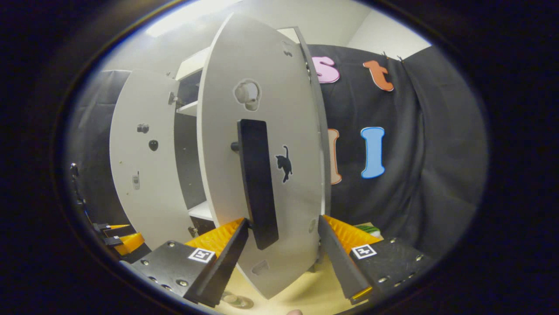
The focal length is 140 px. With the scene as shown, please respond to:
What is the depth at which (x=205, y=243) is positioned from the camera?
0.082 metres

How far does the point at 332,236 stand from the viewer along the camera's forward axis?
0.099 metres

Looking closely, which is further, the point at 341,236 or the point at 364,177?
the point at 364,177

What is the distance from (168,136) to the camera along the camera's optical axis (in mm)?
380

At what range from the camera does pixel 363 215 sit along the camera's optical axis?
0.716 meters

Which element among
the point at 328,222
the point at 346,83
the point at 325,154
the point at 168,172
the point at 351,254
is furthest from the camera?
the point at 346,83

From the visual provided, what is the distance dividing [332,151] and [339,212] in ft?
1.375

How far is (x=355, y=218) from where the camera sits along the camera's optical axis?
729mm

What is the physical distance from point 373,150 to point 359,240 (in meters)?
0.726

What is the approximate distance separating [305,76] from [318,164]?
0.244m

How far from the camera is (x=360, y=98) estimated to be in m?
0.596

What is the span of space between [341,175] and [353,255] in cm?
69.5

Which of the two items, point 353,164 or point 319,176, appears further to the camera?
point 353,164

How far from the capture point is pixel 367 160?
2.152ft

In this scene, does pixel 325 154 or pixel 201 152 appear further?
pixel 325 154

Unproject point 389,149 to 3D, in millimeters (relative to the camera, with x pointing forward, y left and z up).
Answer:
(616, -625, 75)

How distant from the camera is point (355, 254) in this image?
61mm

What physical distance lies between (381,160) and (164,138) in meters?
1.023

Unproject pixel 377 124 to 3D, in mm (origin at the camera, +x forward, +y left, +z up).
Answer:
(606, -540, 231)

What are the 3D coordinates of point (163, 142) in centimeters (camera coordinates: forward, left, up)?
(35.8, 40.5, 7.4)

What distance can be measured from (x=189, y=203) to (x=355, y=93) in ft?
3.303

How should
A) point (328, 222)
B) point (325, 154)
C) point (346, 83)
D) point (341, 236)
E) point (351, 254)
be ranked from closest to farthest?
point (351, 254)
point (341, 236)
point (328, 222)
point (325, 154)
point (346, 83)

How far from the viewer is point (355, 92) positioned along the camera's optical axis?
595 mm
